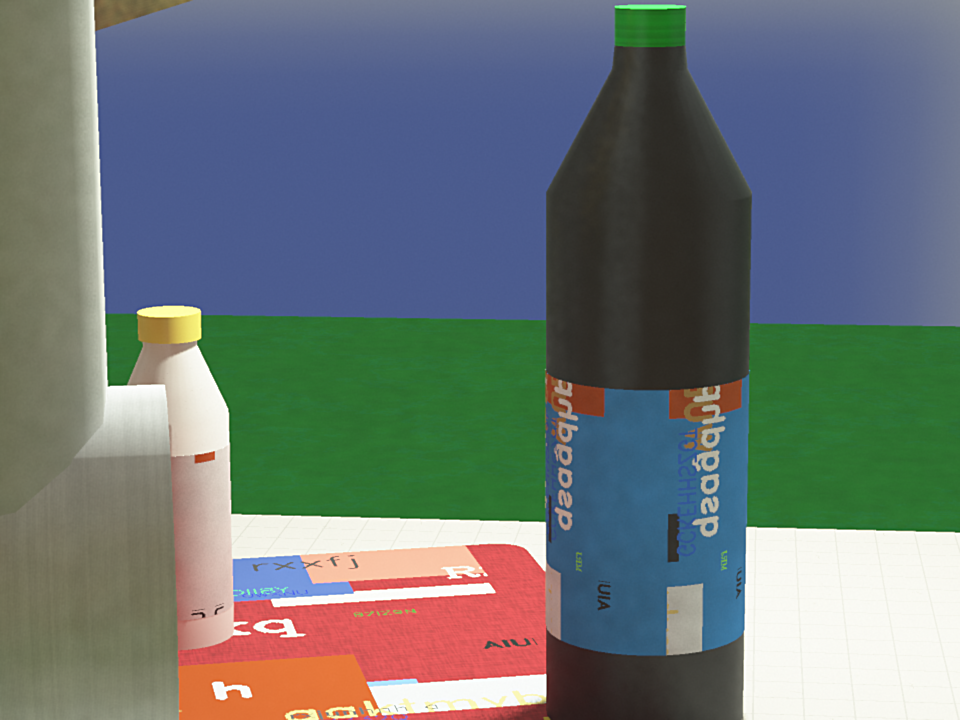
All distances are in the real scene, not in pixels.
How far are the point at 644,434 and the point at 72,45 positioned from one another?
412mm

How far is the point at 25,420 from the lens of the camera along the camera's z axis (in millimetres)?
649

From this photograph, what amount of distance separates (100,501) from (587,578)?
0.38 metres

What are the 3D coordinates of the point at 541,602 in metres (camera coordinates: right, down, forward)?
(0.032, 0.125, 1.219)

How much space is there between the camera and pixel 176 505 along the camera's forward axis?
44.49 inches

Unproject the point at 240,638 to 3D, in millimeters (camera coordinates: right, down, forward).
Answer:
(-118, 137, 1162)

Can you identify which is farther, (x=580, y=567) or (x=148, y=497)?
(x=580, y=567)

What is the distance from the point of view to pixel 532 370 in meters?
4.97

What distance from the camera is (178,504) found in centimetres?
113.0

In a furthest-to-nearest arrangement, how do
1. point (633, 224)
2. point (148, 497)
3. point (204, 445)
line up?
point (204, 445) → point (633, 224) → point (148, 497)

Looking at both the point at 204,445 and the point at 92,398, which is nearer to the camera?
the point at 92,398

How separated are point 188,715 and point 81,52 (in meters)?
0.48

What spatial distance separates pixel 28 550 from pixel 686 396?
396 millimetres

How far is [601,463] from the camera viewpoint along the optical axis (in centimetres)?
99.4

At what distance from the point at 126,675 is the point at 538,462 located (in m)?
3.50

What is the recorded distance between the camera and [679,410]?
0.98 metres

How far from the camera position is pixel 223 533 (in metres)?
1.15

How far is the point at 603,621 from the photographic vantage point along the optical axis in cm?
100.7

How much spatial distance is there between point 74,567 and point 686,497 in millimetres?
394

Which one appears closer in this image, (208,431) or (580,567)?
(580,567)

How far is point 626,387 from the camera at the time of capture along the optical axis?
98.4 centimetres

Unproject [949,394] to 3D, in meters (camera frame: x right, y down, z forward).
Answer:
(0.936, 0.069, 4.709)

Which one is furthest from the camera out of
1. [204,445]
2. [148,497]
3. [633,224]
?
[204,445]
